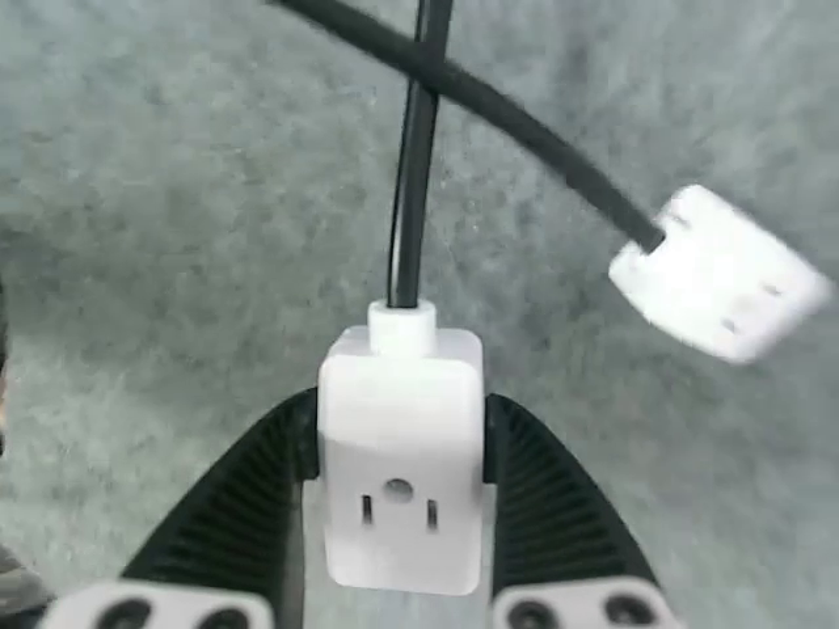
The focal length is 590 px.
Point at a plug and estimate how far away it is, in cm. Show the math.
Location: (724, 287)
Endpoints: (675, 336), (760, 229)
Size in pixels = √((760 - 675)² + (336 - 229)²) = 137 px
Physical size ≈ 3.3 cm
Depth = focal length · physical size / size in pixels = 590 · 3.3 / 137 = 14.2 cm
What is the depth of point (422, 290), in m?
0.177
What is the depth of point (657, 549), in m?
0.219
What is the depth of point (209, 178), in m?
0.166
